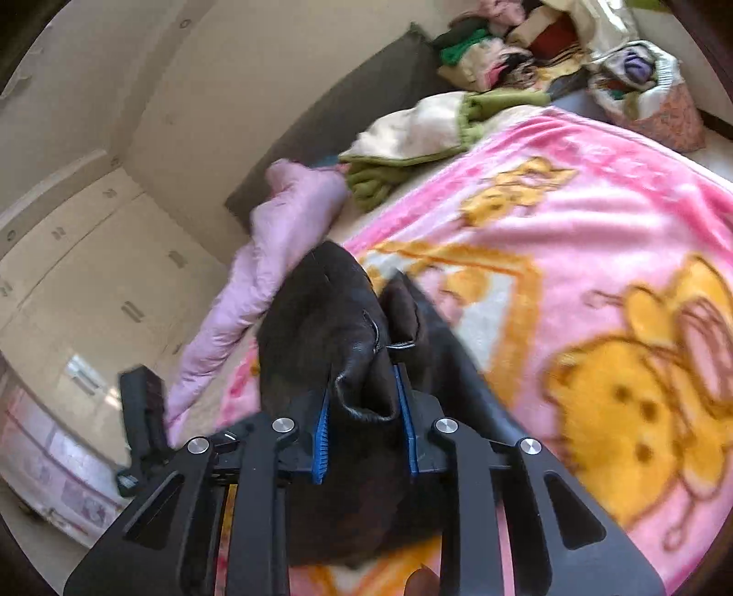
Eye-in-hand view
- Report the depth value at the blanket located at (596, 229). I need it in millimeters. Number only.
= 214
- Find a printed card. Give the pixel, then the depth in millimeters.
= not in view
